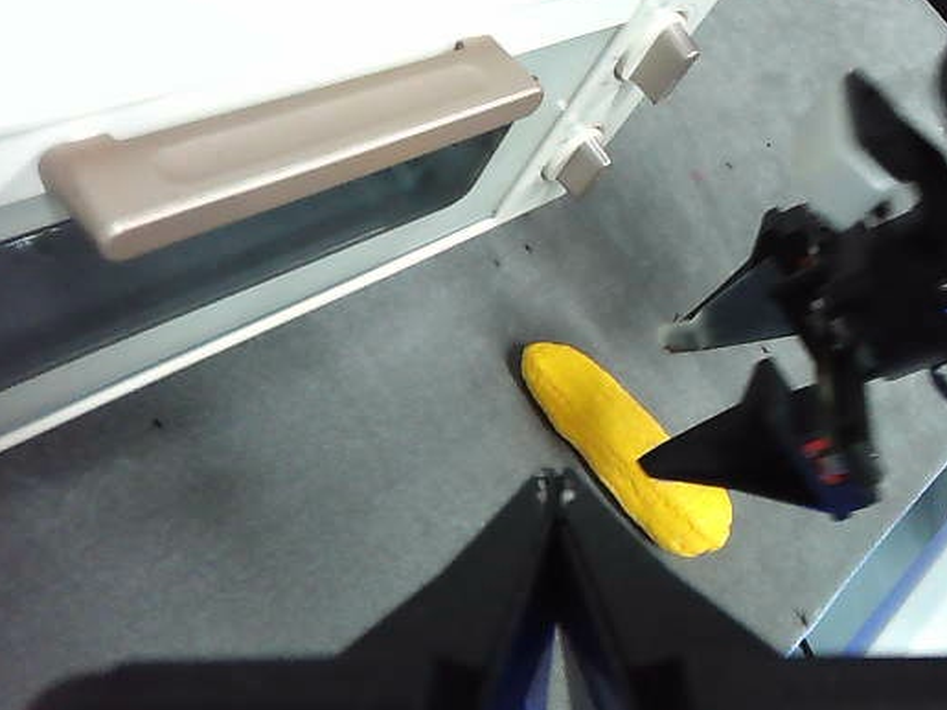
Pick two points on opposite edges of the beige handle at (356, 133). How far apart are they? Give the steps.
Real size ~ 13.3 cm
Endpoints: (68, 208), (538, 87)
Size in pixels = sqrt((538 - 68)**2 + (208 - 87)**2) = 485 px
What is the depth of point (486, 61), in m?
0.252
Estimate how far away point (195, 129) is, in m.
0.199
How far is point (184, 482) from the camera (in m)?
0.344
